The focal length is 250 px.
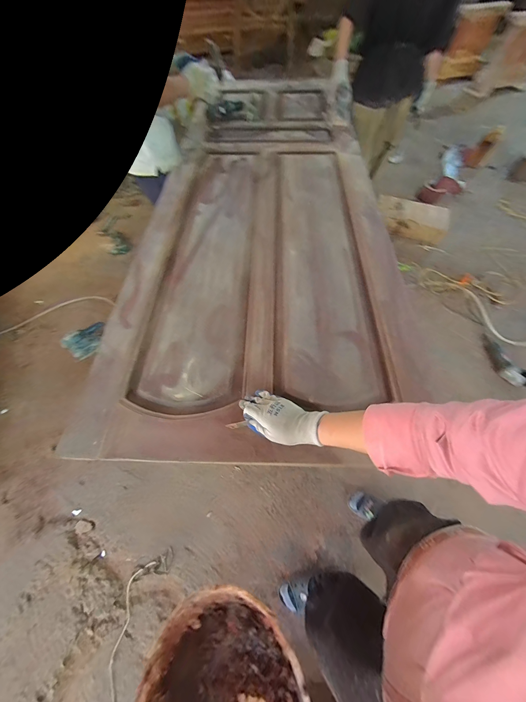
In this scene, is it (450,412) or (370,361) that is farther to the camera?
(370,361)

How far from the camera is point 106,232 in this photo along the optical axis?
196.4 cm

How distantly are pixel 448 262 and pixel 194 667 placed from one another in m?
2.374

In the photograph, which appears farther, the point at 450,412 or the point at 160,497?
the point at 160,497

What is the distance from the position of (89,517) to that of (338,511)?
108.2cm

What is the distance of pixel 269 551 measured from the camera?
1047 millimetres

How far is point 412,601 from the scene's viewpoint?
12.89 inches

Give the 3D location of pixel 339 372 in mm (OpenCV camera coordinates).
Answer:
(187, 52, 622)

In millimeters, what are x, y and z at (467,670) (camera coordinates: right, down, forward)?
(159, 249, 198)

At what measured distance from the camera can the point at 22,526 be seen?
3.493 feet

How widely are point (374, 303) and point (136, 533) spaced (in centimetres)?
130.4

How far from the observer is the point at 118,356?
25.06 inches

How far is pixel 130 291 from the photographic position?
30.11 inches

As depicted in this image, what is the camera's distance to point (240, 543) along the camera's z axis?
1.069 meters

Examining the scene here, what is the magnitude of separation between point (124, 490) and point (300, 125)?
6.370 feet

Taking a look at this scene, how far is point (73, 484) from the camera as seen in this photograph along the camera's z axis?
1.151 meters

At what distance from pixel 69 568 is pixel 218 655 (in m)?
1.102

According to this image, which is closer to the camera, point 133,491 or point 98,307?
point 133,491

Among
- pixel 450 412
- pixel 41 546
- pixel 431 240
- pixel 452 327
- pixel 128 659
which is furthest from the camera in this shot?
pixel 431 240

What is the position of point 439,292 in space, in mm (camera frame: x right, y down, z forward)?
(1176, -392, 1695)

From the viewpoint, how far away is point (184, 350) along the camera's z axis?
0.660 m

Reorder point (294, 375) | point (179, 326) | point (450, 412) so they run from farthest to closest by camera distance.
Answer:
point (179, 326) → point (294, 375) → point (450, 412)

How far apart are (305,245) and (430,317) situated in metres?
1.181
